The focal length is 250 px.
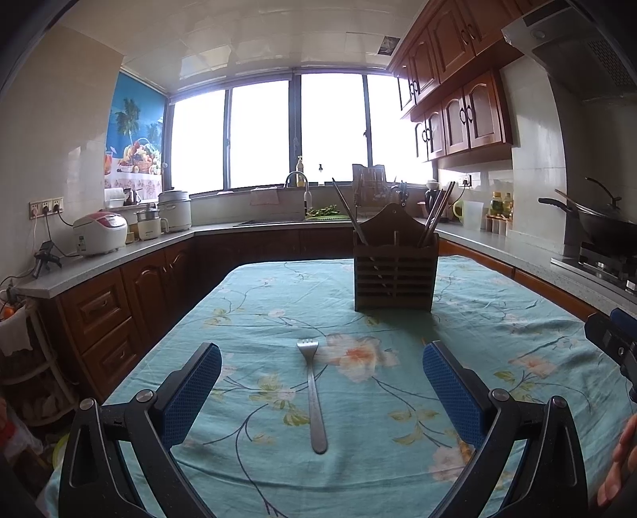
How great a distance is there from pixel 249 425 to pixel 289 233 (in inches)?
53.79

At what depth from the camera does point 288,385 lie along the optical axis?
260mm

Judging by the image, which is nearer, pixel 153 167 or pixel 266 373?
pixel 266 373

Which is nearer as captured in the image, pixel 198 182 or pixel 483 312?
pixel 483 312

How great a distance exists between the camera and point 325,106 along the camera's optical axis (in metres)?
2.163

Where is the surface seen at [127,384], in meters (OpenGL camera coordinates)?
(-0.253, -0.145, -0.223)

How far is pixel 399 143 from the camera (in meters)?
2.293

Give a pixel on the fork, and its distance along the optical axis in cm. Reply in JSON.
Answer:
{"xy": [313, 392], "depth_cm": 24.8}

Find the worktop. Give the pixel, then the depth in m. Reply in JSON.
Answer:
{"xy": [497, 318], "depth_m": 0.366}

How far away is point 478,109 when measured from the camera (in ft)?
3.060

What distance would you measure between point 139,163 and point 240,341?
6.552 ft

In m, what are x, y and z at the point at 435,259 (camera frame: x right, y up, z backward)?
(0.202, 0.023, -0.401)

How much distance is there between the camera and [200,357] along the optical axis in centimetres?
8.6

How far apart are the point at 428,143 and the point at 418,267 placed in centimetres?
182.4

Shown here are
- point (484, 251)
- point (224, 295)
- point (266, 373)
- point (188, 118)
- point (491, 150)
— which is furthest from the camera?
point (188, 118)

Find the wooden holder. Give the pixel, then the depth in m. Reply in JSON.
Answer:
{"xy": [395, 267], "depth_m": 0.415}

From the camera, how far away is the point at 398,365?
287mm

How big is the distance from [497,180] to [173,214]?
7.231 ft

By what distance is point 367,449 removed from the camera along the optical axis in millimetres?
172

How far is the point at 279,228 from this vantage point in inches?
58.74
